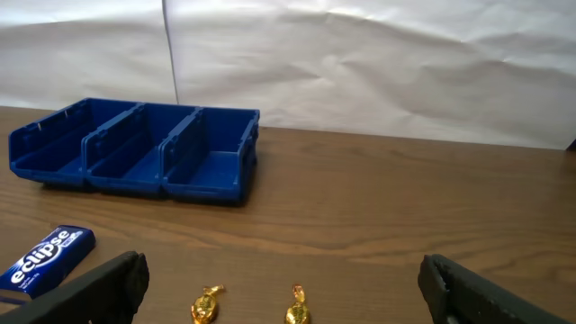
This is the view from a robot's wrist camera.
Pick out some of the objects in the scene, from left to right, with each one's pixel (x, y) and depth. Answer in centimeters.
- blue eclipse gum pack: [43, 267], 26.2 cm
- blue plastic bin: [48, 149], 40.6 cm
- blue plastic bin: [122, 155], 42.6 cm
- blue plastic bin: [211, 155], 49.5 cm

